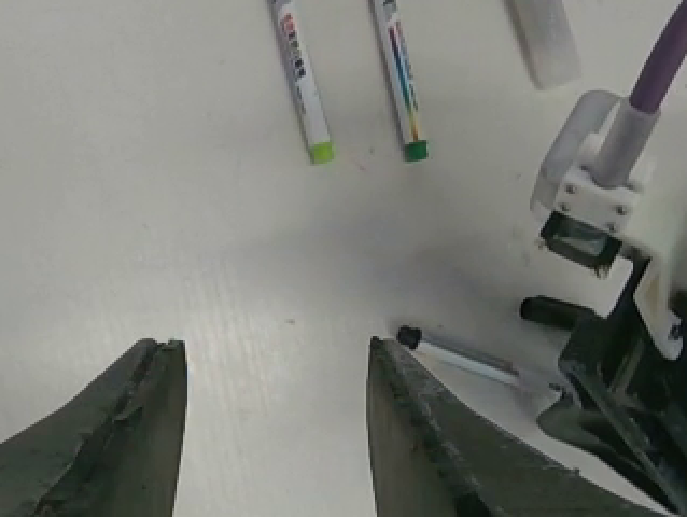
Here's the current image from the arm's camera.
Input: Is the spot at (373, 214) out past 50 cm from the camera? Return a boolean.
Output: false
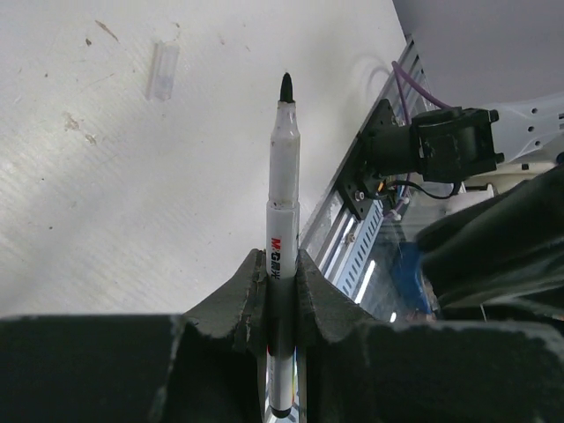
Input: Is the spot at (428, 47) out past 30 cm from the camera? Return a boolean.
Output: true
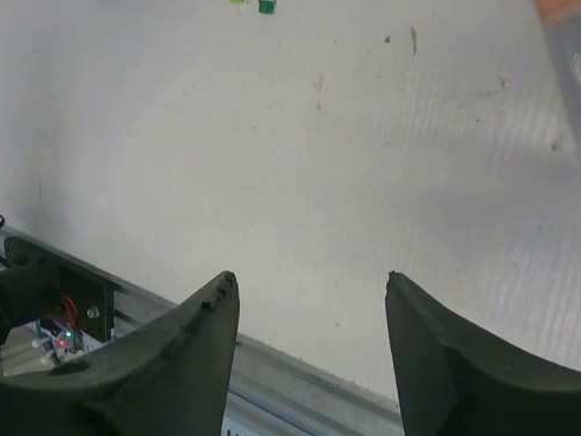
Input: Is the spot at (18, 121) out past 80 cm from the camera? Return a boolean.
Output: false
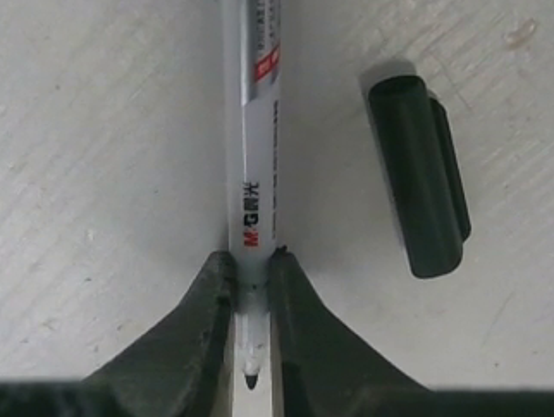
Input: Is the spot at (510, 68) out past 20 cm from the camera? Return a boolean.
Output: false
